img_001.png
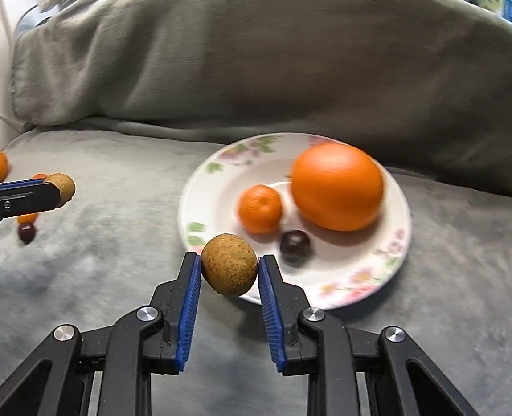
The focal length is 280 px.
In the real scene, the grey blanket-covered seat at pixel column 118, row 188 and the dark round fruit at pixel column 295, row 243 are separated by 19.6 cm, point to point.
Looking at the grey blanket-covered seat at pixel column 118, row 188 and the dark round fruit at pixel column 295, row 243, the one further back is the grey blanket-covered seat.
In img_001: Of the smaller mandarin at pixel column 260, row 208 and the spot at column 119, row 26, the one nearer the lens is the smaller mandarin at pixel column 260, row 208.
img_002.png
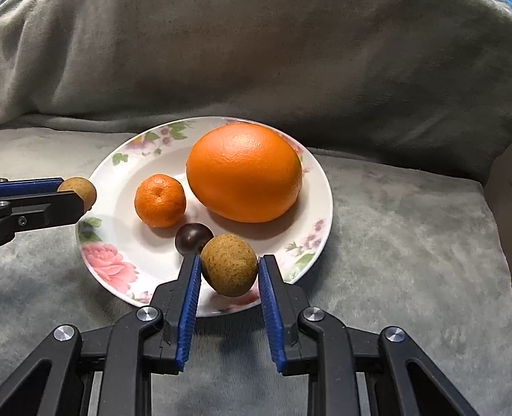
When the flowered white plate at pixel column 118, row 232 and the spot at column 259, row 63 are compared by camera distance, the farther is the spot at column 259, row 63.
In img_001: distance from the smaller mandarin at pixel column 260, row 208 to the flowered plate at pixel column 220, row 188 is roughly 5.2 cm
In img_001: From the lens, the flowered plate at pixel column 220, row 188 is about 23.5 cm away.
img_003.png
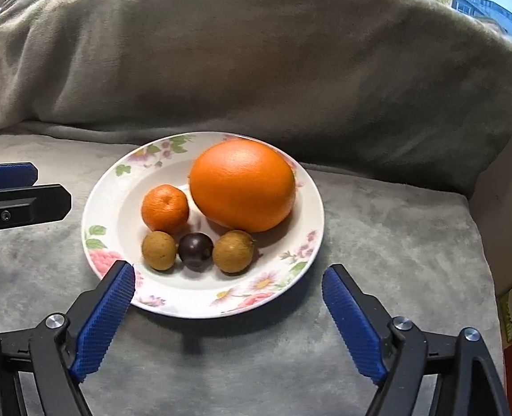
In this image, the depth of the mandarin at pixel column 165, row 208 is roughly 18.5 cm.
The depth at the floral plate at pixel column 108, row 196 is 19.8 cm.
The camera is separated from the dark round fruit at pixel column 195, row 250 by 17.7 cm.
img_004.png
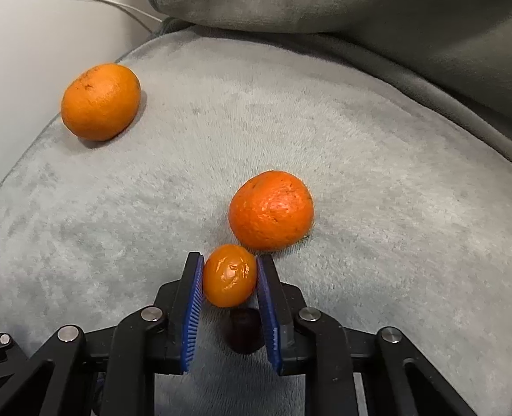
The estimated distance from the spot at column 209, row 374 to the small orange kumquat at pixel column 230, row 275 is 5.3 cm.
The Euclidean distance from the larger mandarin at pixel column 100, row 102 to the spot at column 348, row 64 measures 19.8 cm.
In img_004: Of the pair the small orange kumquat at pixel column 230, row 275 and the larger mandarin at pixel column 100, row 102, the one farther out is the larger mandarin.
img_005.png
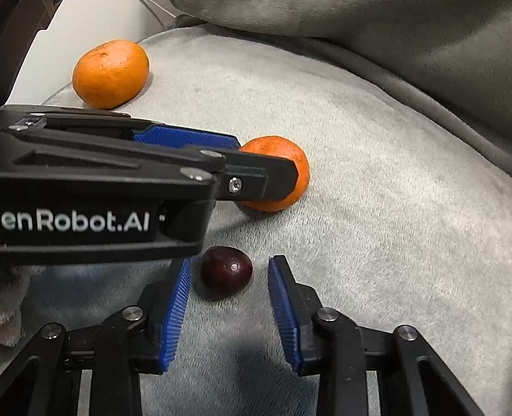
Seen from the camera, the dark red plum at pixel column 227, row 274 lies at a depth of 11.4 cm.
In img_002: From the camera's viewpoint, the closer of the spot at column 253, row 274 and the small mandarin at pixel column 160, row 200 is the spot at column 253, row 274.
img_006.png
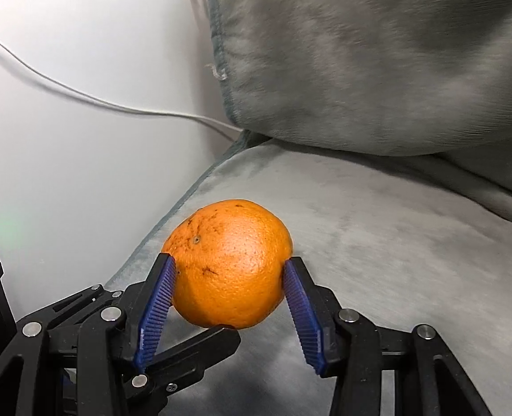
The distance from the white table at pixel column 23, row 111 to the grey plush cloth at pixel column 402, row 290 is 34.1 cm.
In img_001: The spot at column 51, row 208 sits 14.4 cm from the camera.
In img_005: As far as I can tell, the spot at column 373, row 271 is 12.4 cm from the camera.
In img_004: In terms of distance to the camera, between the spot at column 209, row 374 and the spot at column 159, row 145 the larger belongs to the spot at column 159, row 145.
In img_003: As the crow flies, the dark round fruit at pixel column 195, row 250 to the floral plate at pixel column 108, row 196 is 8.9 cm.
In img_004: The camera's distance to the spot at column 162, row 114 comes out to 20.1 cm.
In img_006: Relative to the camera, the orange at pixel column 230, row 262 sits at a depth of 11.4 cm.
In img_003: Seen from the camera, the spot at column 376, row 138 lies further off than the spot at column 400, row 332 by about 17.2 cm.
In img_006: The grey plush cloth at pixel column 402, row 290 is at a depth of 16.2 cm.
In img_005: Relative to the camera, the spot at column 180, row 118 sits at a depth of 19.0 cm.
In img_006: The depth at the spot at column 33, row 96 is 17.2 cm.
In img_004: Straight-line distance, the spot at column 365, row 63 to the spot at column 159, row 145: 17.4 cm.
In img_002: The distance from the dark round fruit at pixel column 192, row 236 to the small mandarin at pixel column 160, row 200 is 3.3 cm.
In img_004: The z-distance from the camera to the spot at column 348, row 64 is 19.5 cm.
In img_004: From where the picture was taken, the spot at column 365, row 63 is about 18.6 cm away.
